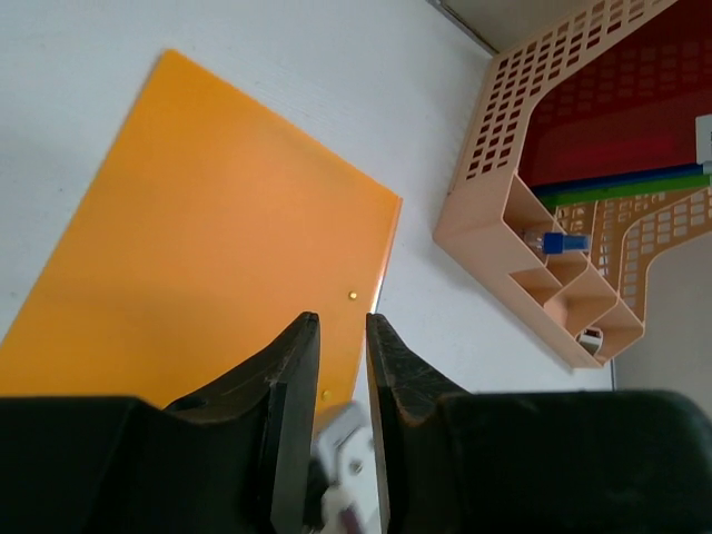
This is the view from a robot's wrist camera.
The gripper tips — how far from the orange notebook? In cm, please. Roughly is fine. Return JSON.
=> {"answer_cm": 21}
